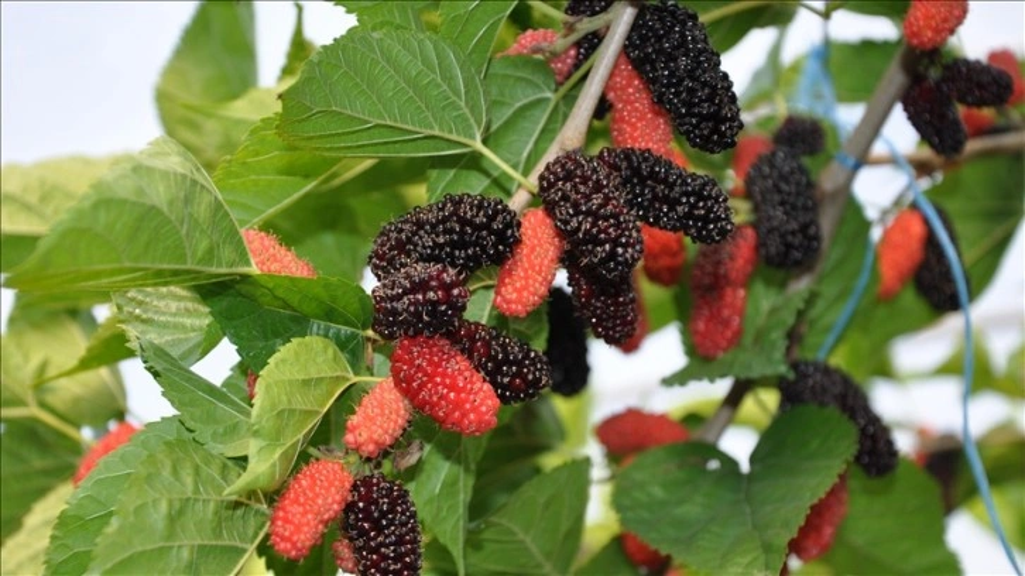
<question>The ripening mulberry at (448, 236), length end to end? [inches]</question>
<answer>close to 1.1 in</answer>
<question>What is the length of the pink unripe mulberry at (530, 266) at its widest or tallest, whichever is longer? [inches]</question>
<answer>It comes to about 0.8 in.</answer>
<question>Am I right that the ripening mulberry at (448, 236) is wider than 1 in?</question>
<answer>no</answer>
